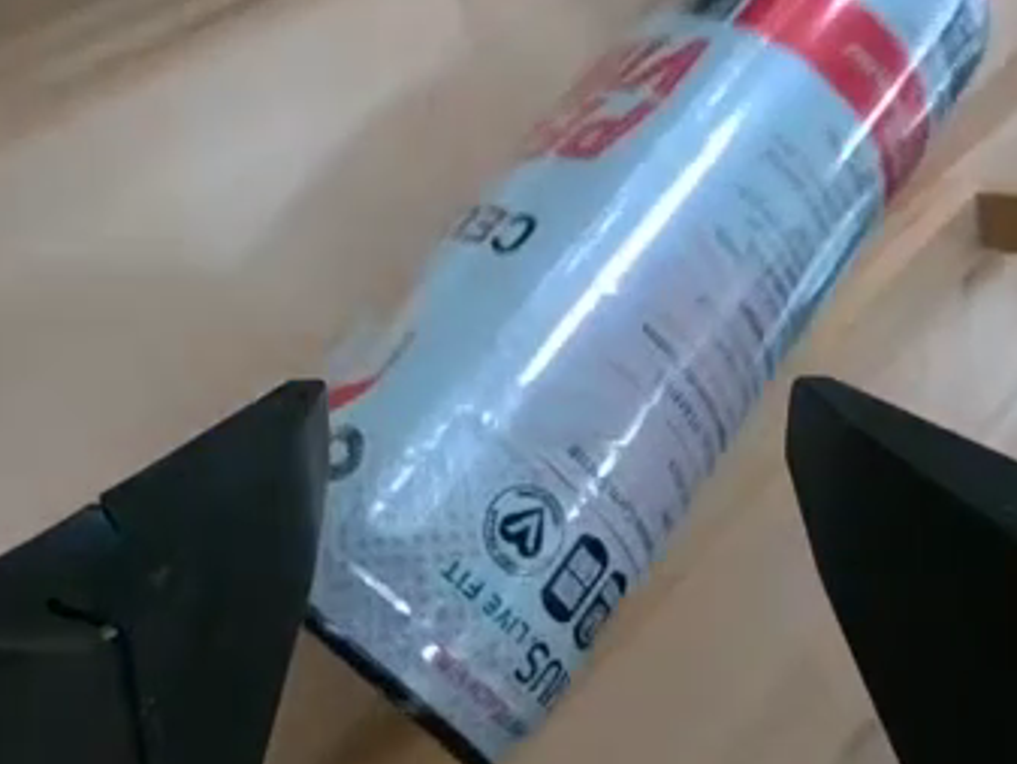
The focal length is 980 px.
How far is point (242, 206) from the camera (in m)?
0.149
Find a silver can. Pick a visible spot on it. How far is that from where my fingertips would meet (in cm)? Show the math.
Where the fingertips would meet: at (570, 426), depth ≈ 11.0 cm
Silver can: at (671, 279), depth ≈ 13.2 cm
Forward = object depth − fingertip depth = 13.2 − 11.0 = 2.2 cm
Right of the fingertips ≈ 1.6 cm
Down from the fingertips ≈ -1.6 cm
Distance = √(forward² + right² + down²) = √(2.2² + 1.6² + (-1.6)²) = 3.2 cm
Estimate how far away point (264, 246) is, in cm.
15.2
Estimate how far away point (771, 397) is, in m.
0.231
